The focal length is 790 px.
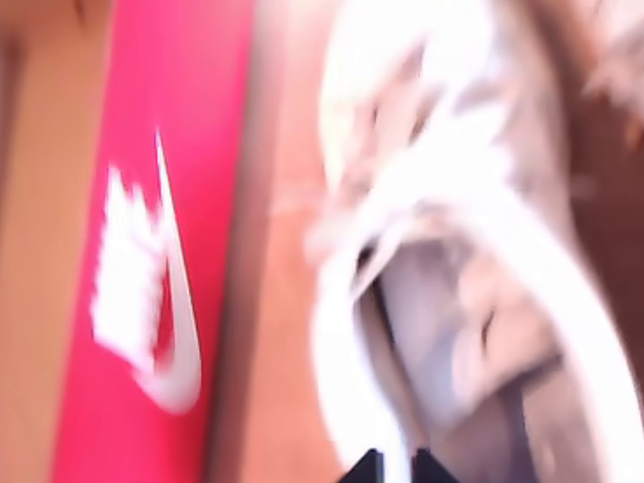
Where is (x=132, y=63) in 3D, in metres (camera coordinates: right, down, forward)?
(-0.078, -0.073, 0.344)

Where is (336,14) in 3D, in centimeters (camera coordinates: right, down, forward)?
(0.8, -11.1, 40.0)

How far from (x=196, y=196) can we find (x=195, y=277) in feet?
0.119

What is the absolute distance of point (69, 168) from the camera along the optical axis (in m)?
0.486

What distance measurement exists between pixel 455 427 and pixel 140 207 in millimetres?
160

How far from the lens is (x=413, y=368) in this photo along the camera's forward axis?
267 millimetres

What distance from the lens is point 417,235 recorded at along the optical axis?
0.765ft

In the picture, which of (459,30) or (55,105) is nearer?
(459,30)

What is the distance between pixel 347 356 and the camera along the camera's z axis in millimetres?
242

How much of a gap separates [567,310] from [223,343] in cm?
21.5

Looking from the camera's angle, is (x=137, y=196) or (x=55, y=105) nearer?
(x=137, y=196)

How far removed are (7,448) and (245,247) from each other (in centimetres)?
18.2

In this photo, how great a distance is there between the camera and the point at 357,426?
0.793 feet

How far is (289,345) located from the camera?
1.172 feet

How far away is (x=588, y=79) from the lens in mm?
305

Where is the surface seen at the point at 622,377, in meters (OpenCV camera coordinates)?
(0.076, 0.034, 0.195)

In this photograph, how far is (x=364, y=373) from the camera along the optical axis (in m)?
0.247

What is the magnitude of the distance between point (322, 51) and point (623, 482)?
26.9cm

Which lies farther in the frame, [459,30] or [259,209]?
[259,209]

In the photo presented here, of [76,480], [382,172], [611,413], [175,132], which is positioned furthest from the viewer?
[175,132]

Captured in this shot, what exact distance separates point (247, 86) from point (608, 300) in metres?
0.227

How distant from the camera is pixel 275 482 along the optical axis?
1.114 ft

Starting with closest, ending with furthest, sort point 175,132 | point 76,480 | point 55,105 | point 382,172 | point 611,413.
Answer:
point 611,413 → point 382,172 → point 76,480 → point 175,132 → point 55,105
